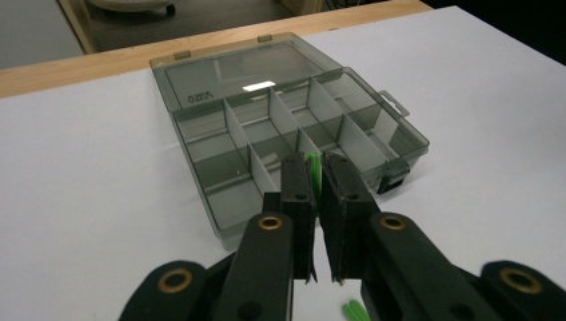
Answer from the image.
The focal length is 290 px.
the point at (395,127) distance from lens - 28.1 cm
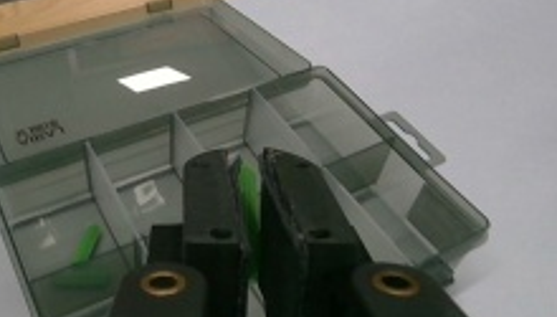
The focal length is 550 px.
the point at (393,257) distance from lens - 24.7 cm
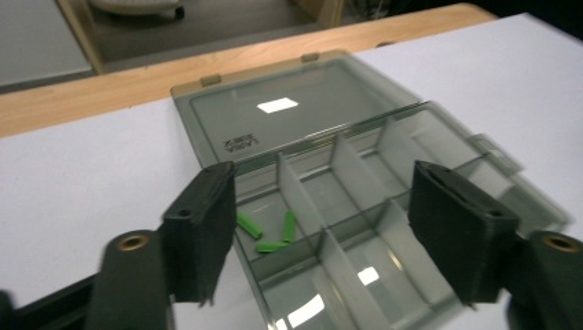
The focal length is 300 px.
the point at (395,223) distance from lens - 19.0 cm
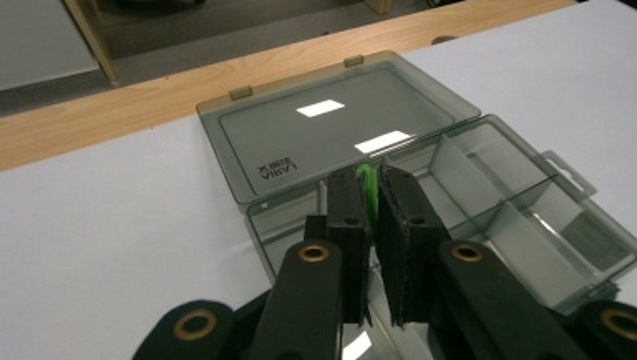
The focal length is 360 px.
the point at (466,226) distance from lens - 21.4 cm
